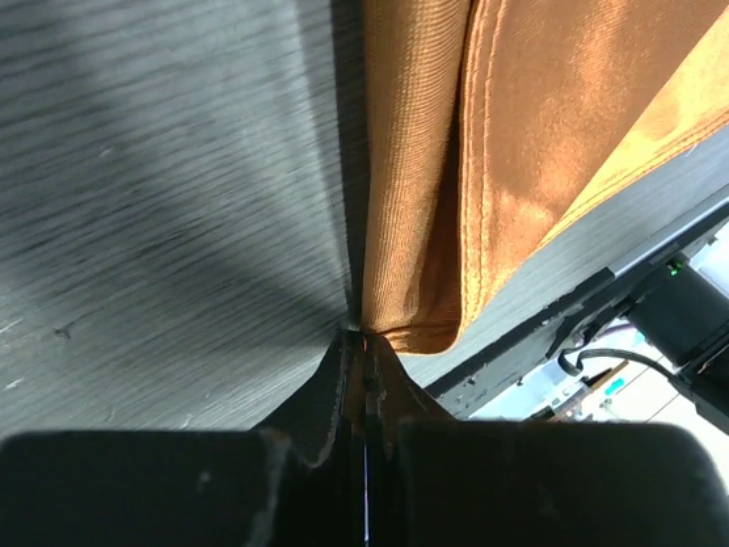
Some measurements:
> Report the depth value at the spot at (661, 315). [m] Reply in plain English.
The distance from the camera to the spot at (661, 315) is 0.379 metres.
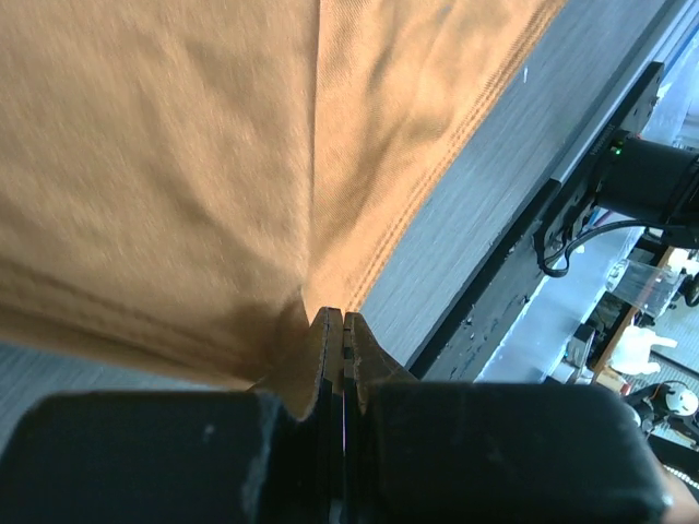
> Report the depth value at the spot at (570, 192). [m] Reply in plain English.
The distance from the camera to the spot at (570, 192) is 0.338 metres.
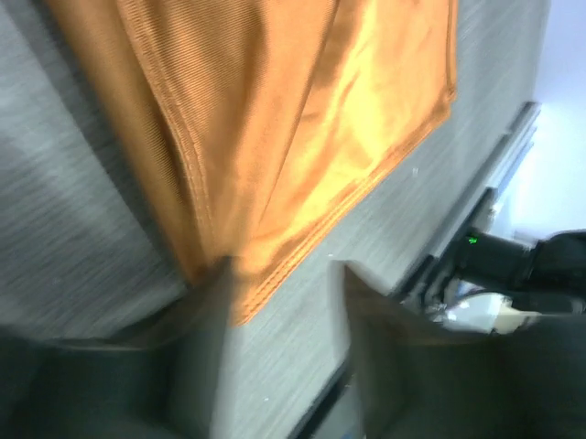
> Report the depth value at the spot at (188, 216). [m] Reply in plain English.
The distance from the camera to the spot at (188, 216) is 0.130 metres.
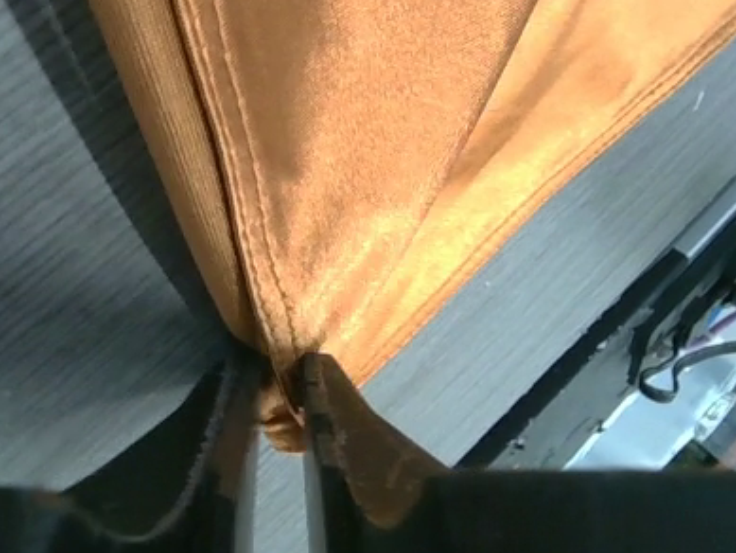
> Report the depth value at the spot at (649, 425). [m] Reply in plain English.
The distance from the camera to the spot at (649, 425) is 0.599 metres.
